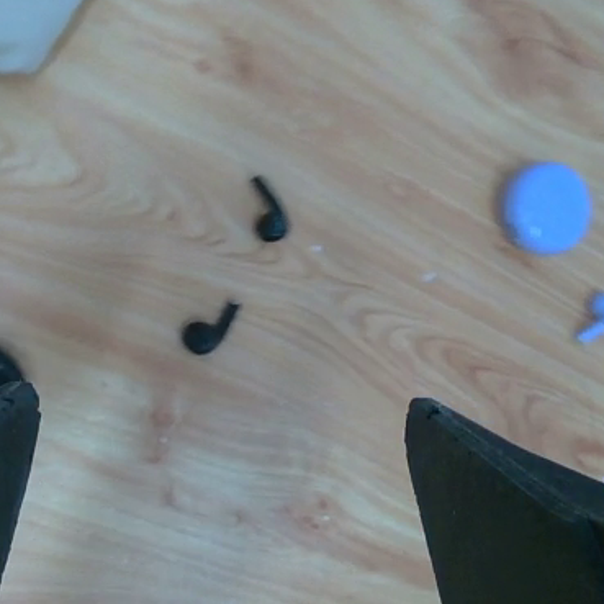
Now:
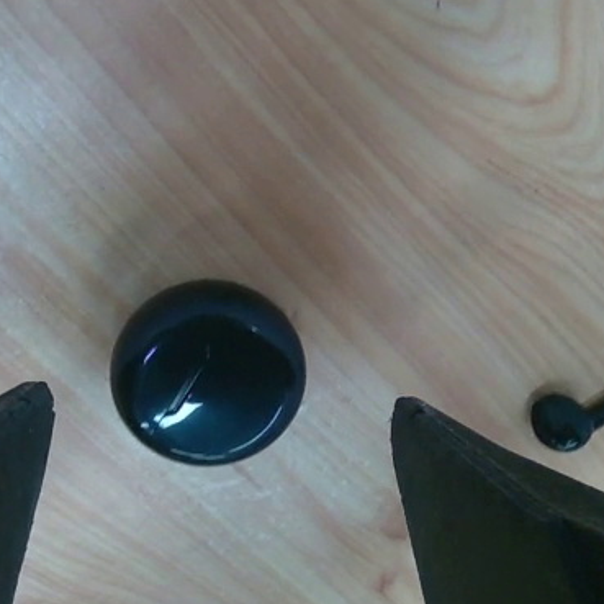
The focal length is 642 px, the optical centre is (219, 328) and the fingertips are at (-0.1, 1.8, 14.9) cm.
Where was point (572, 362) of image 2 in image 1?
[192, 304]
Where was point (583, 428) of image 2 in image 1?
[215, 335]
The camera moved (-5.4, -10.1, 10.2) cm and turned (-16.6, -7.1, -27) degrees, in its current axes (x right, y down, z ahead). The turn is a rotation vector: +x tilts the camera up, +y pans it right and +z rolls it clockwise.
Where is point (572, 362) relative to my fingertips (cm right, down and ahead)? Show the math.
Same point in image 1: (192, 304)
Lens distortion: small
With the camera's turn undone = (192, 304) rotated by (16.6, 7.1, 27) degrees = (330, 125)
Disparity in x = 330 − 572 = -242 px
Pixels from centre = 330 − 219 = 111 px
Depth = (focal length × move right − pixels from centre × move ahead) / disparity = (642 × (-5.4) − 111 × 10.2) / (-242) = (-3466.8 − 1132.2) / (-242) = -4599 / (-242) = 19.0 cm
Right of the camera ≈ 10.6 cm
Down from the camera ≈ 1.0 cm
Offset = (right, down, depth) − fingertips = (10.6, 1.0, 19.0) − (-0.1, 1.8, 14.9) = (10.7, -0.8, 4.1) cm
Between the fingers? no
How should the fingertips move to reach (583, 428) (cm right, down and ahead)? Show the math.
Same point in image 1: (215, 335)
Lens distortion: small
With the camera's turn undone = (215, 335) rotated by (16.6, 7.1, 27) degrees = (336, 167)
Disparity in y = 167 − 428 = -261 px
Pixels from centre = 167 − 328 = -161 px
Depth = (focal length × move down − pixels from centre × move ahead) / disparity = (642 × (-10.1) − (-161) × 10.2) / (-261) = (-6484.2 − (-1642.2)) / (-261) = -4842 / (-261) = 18.6 cm
Right of the camera = (x − centre x) × depth / focal length = (583 − 219) × 18.6 / 642 = 10.5 cm
Down from the camera = (y − centre y) × depth / focal length = (428 − 328) × 18.6 / 642 = 2.9 cm
Offset = (right, down, depth) − fingertips = (10.5, 2.9, 18.6) − (-0.1, 1.8, 14.9) = (10.6, 1.1, 3.7) cm
Between the fingers? no
